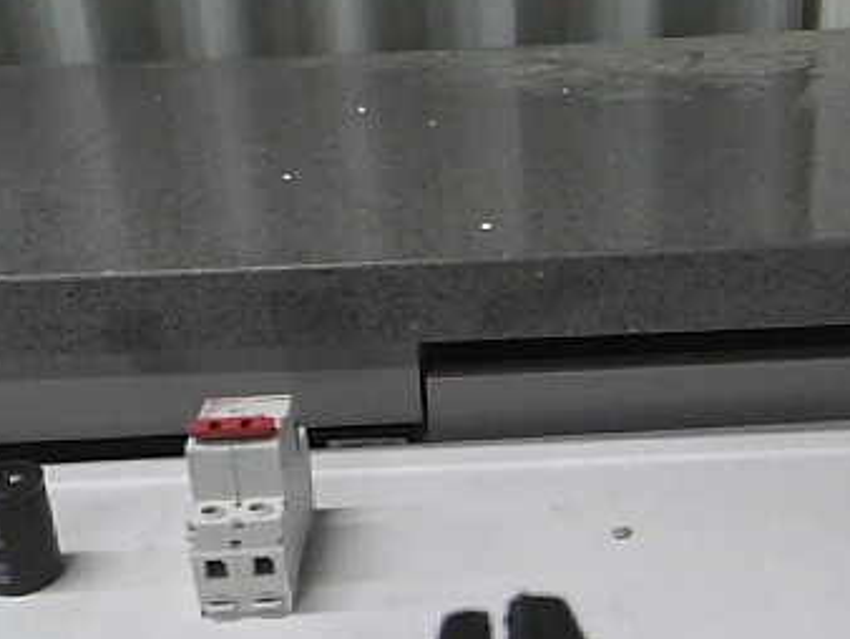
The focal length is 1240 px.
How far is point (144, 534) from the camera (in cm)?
53.3
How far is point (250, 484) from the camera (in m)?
0.460
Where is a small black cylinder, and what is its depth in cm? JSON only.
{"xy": [8, 509], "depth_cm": 47.6}
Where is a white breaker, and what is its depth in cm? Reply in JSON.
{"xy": [242, 451], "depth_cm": 45.5}
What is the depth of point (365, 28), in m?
1.080
